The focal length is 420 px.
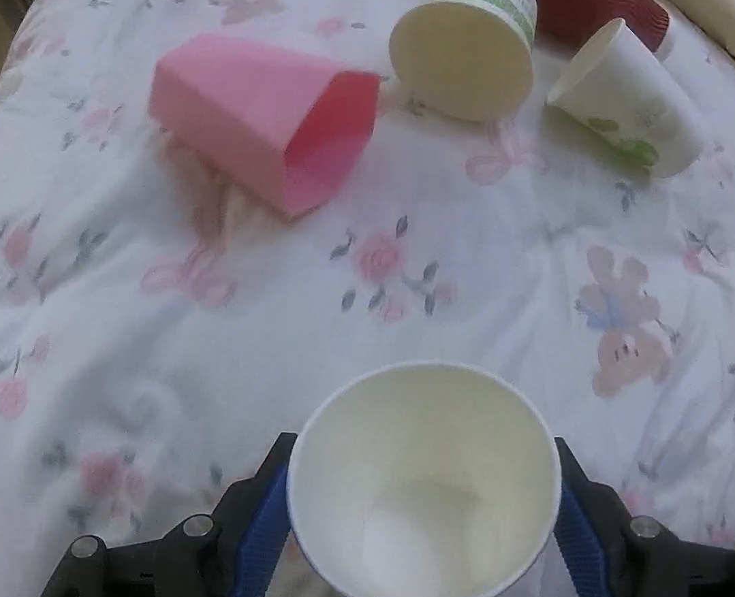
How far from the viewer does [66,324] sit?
15.6 centimetres

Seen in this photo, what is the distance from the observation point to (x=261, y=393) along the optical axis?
0.507 feet

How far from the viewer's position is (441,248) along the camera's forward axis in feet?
0.589

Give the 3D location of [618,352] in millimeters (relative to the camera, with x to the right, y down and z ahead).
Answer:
(111, 23, 162)

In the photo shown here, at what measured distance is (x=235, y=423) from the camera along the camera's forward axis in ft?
0.492

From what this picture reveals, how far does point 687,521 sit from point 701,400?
2.42 inches

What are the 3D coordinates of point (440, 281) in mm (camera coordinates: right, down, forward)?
(31, -7, 175)

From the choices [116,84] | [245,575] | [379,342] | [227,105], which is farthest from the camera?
[116,84]

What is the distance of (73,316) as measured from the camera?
157mm

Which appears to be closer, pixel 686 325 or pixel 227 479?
pixel 227 479

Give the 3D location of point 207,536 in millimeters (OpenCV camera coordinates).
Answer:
(-33, 45, 68)

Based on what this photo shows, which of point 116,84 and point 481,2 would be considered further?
point 116,84

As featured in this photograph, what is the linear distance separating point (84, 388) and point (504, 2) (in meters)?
0.251

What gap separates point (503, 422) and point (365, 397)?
0.114 ft

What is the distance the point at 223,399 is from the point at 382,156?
0.422ft

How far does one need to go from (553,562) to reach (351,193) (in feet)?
0.584

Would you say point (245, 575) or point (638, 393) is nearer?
point (245, 575)

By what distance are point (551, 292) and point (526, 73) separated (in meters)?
0.102

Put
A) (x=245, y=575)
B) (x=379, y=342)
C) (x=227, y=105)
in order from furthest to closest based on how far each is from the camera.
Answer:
1. (x=379, y=342)
2. (x=227, y=105)
3. (x=245, y=575)

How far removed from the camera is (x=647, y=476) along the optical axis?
14.1 centimetres

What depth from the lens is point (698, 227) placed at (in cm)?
19.3

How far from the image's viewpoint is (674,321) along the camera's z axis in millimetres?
169

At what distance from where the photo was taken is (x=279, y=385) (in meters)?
0.156
